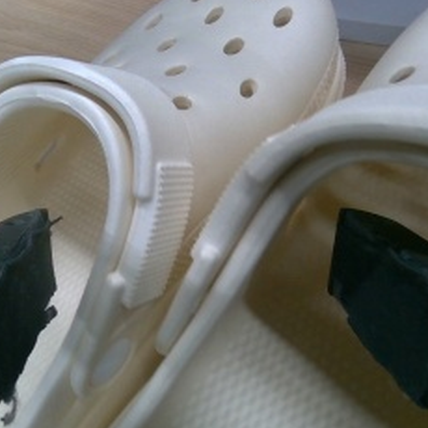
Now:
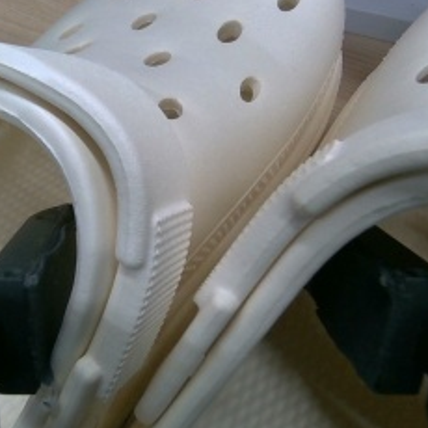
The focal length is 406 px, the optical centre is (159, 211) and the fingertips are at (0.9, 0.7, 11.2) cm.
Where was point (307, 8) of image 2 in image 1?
[298, 23]
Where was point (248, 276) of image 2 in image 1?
[225, 233]
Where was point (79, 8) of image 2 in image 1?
[119, 39]
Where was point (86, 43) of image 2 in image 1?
[122, 64]
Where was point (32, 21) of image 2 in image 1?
[82, 54]
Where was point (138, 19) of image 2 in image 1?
[162, 44]
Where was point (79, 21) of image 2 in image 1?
[118, 49]
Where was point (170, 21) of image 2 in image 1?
[186, 43]
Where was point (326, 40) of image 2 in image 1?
[316, 47]
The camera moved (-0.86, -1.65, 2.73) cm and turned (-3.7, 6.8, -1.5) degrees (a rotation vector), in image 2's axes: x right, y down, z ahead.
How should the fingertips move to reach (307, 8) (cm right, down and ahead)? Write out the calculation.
Match in image 1: (298, 23)
Lens distortion: small
Corrected for the turn = (298, 23) rotated by (3.7, -6.8, 1.5) degrees = (255, 0)
Disparity in x = 255 - 307 = -52 px
Pixels from centre = 255 - 159 = 96 px
Depth = (focal length * move right - pixels from centre * move ahead) / disparity = (406 * (-0.86) - 96 * 2.73) / (-52) = (-349.16 - 262.08) / (-52) = -611.24 / (-52) = 11.8 cm
Right of the camera = (x - centre x) * depth / focal length = (307 - 159) * 11.8 / 406 = 4.3 cm
Down from the camera = (y - centre y) * depth / focal length = (8 - 211) * 11.8 / 406 = -5.9 cm
Offset = (right, down, depth) - fingertips = (4.3, -5.9, 11.8) - (0.9, 0.7, 11.2) = (3.4, -6.6, 0.6) cm
If I closed now, would that point be between the fingertips? no
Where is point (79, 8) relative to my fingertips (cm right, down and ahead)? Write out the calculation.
Match in image 1: (119, 39)
Lens distortion: small
Corrected for the turn = (119, 39) rotated by (3.7, -6.8, 1.5) degrees = (73, 2)
Disparity in x = 73 - 79 = -6 px, too small to triangulate
Depth: about 13.8 cm
Right of the camera = (x - centre x) * depth / focal length = (79 - 159) * 13.8 / 406 = -2.7 cm
Down from the camera = (y - centre y) * depth / focal length = (8 - 211) * 13.8 / 406 = -6.9 cm
Offset = (right, down, depth) - fingertips = (-2.7, -6.9, 13.8) - (0.9, 0.7, 11.2) = (-3.6, -7.6, 2.6) cm
If I closed now, would that point be between the fingertips? no
